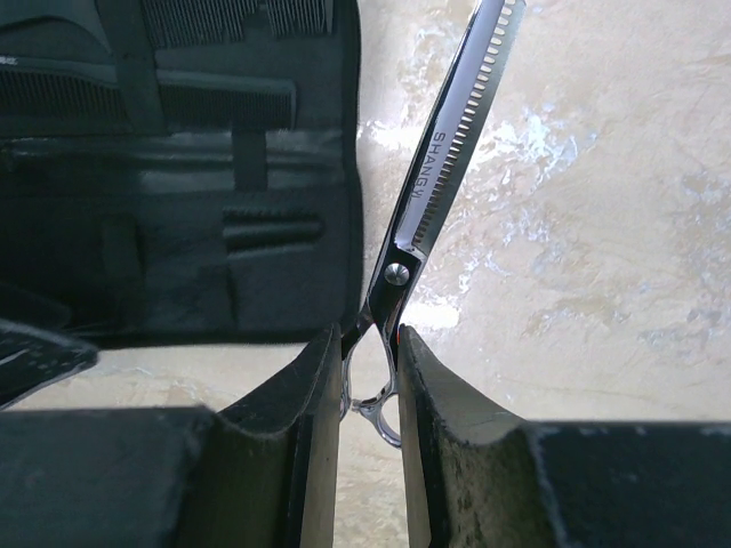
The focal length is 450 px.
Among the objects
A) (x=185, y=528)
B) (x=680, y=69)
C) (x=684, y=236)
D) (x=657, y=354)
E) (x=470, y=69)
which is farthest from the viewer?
(x=657, y=354)

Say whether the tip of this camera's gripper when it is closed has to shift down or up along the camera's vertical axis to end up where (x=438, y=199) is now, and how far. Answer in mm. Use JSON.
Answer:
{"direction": "up", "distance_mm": 39}

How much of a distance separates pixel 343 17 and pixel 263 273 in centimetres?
14.4

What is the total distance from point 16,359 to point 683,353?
1.305 feet

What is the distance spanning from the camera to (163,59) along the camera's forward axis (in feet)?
0.76

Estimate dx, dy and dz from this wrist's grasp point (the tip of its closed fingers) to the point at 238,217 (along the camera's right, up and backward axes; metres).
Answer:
(-0.072, 0.052, -0.093)

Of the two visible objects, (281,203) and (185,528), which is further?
(281,203)

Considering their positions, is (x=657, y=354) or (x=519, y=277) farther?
(x=657, y=354)

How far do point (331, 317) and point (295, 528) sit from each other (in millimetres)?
204

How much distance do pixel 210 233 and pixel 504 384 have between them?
21.2 centimetres

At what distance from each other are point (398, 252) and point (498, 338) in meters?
0.20

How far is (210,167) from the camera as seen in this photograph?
0.784 ft

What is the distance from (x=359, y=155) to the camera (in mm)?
260

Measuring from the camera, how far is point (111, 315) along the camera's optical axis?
26.0 centimetres

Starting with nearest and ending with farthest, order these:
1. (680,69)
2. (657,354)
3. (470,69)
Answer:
(470,69)
(680,69)
(657,354)

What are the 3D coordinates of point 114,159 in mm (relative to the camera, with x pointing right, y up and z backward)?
(-139, 65, -238)

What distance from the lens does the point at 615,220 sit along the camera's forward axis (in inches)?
11.24

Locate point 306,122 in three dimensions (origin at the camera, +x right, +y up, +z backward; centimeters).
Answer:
(-3.7, 8.6, -24.3)

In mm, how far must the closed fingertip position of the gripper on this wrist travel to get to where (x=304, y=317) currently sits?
128

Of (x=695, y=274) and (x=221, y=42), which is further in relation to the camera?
(x=695, y=274)

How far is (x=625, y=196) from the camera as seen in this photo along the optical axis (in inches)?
11.11

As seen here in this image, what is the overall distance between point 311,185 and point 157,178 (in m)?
0.08

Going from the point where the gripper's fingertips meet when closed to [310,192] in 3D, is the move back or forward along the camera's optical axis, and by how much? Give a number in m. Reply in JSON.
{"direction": "forward", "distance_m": 0.097}

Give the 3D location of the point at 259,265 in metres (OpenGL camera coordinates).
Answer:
(-0.065, 0.009, -0.254)

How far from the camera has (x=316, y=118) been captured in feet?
0.80

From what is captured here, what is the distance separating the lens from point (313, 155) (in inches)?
9.63

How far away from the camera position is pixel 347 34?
0.780 feet
